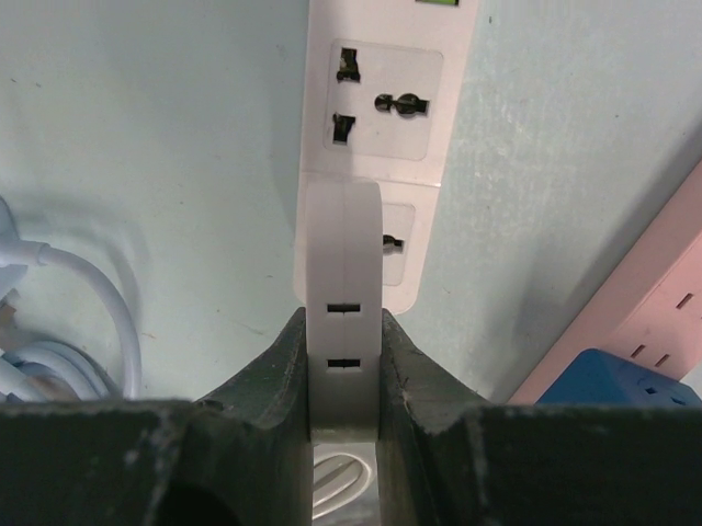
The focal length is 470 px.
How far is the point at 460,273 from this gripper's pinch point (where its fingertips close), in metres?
0.083

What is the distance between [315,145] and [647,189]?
139 millimetres

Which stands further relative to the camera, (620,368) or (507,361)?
(507,361)

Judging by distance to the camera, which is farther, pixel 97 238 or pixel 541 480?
pixel 97 238

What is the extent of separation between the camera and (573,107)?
0.585ft

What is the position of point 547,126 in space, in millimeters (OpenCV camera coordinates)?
(76, -53, 182)

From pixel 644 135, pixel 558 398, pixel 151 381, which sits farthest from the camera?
pixel 151 381

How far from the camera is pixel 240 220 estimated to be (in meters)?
0.201

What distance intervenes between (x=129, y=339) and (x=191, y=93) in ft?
0.339

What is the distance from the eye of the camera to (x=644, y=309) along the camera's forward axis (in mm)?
190

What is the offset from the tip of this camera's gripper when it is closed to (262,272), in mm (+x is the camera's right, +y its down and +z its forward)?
(-38, -14, 65)

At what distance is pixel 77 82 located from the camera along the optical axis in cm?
17.4

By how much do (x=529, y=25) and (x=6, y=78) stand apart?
192mm

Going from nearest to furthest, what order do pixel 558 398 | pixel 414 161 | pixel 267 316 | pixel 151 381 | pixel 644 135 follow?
1. pixel 414 161
2. pixel 644 135
3. pixel 558 398
4. pixel 267 316
5. pixel 151 381

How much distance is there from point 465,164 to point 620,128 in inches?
2.36

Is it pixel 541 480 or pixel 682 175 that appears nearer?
pixel 541 480

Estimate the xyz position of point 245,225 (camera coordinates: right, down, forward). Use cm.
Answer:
(-4.6, -1.6, 20.2)

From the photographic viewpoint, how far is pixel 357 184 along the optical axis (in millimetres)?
100

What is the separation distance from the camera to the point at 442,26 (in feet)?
0.445

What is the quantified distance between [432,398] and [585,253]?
159 millimetres

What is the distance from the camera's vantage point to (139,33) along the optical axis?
16.5 cm

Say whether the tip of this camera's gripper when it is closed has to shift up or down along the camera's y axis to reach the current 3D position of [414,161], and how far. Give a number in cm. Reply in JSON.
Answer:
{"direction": "up", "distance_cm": 5.2}

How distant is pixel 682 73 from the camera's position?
0.172 meters

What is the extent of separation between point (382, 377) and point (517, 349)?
0.165 metres

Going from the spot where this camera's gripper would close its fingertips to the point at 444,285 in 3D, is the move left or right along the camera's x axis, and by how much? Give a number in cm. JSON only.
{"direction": "right", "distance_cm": 4.5}

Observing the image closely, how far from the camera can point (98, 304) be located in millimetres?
224

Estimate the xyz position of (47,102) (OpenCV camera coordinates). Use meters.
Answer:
(-0.116, -0.061, 0.177)
